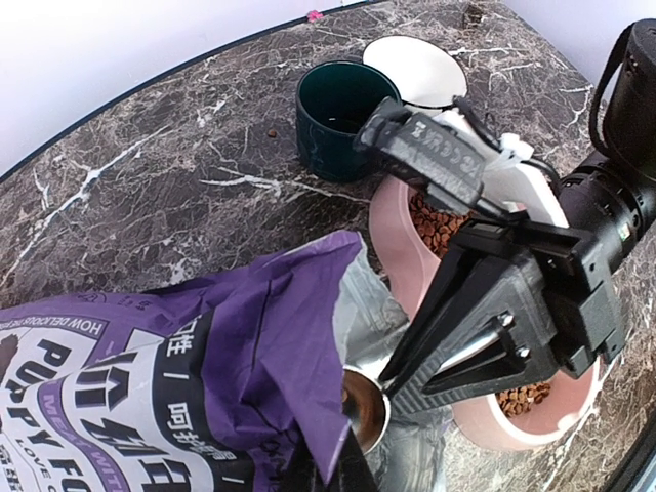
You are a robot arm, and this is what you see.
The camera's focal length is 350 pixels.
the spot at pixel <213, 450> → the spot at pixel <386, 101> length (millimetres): 137
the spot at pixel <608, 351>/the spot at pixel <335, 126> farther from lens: spot at pixel <335, 126>
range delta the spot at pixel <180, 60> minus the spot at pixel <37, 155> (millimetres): 70
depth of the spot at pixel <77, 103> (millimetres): 346
